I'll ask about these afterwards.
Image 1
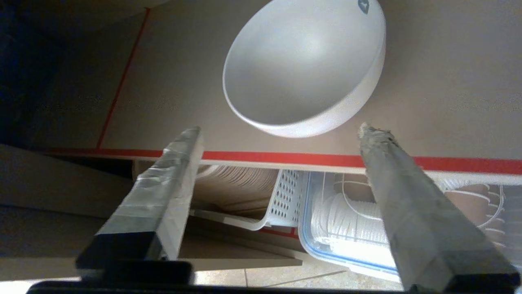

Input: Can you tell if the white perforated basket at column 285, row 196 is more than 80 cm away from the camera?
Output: No
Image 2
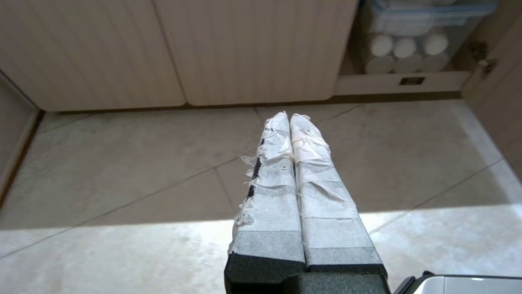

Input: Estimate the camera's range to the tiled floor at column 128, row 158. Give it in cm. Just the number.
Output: 85.2
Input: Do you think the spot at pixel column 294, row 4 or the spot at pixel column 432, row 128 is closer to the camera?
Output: spot at pixel column 294, row 4
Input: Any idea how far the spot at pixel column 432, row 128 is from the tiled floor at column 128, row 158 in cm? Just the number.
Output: 89.4
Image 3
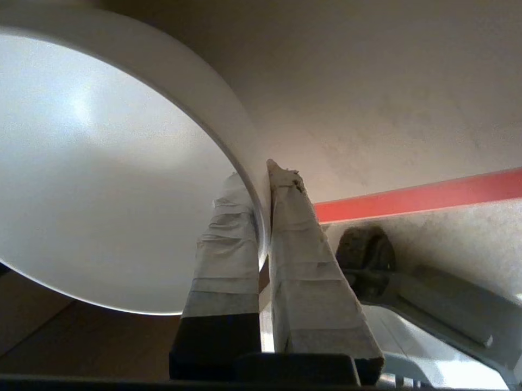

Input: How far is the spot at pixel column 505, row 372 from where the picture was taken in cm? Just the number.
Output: 48.6
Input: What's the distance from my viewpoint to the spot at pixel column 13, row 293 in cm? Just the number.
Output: 52.2
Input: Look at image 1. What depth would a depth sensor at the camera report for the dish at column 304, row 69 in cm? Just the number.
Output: 21.6
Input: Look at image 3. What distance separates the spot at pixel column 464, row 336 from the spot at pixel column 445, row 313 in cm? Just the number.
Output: 3.6
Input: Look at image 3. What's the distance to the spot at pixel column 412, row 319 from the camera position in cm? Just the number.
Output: 49.6
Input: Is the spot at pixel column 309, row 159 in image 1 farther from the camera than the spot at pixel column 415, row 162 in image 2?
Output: No
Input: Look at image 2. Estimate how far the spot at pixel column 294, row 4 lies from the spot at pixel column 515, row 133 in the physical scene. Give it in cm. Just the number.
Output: 63.1
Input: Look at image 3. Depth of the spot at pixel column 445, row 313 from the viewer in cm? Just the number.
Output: 51.7
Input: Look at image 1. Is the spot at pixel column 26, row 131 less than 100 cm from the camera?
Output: Yes
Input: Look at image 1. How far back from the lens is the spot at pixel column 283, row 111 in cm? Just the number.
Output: 20.2
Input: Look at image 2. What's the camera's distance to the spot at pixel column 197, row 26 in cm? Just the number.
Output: 65.2
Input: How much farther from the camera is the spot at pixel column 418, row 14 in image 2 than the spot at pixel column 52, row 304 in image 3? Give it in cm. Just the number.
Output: 16.1
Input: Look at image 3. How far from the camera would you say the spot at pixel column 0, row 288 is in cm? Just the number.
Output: 51.1
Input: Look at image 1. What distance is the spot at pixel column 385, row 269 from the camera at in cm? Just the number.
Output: 32.8
